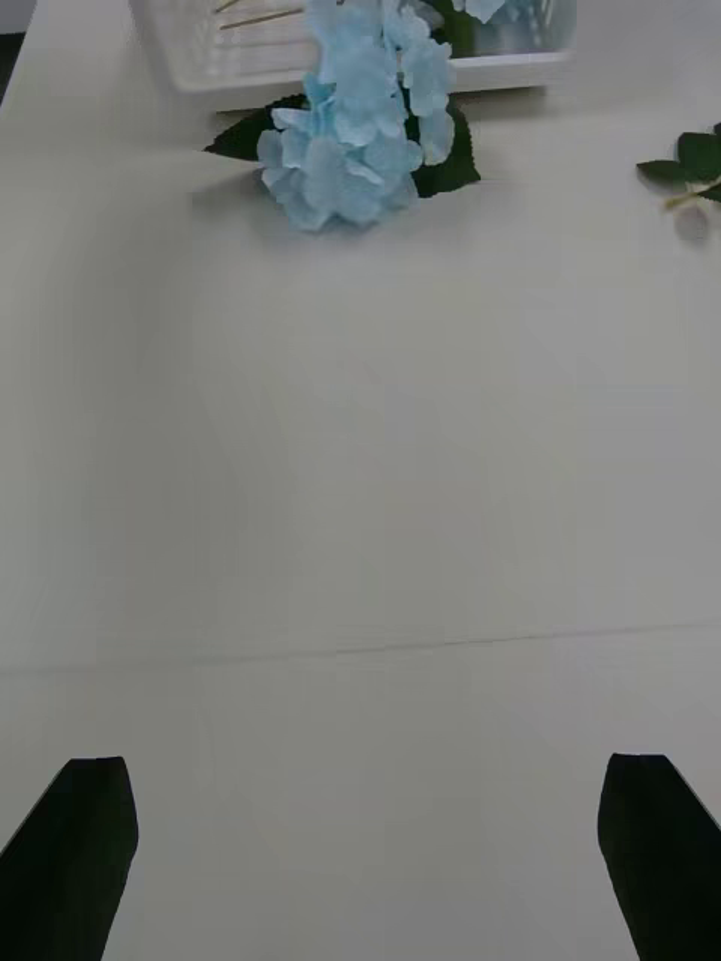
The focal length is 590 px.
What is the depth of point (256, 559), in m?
0.342
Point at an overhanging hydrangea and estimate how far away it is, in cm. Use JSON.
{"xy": [353, 128], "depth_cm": 40.1}
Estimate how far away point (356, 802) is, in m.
0.283
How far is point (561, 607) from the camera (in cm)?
31.6
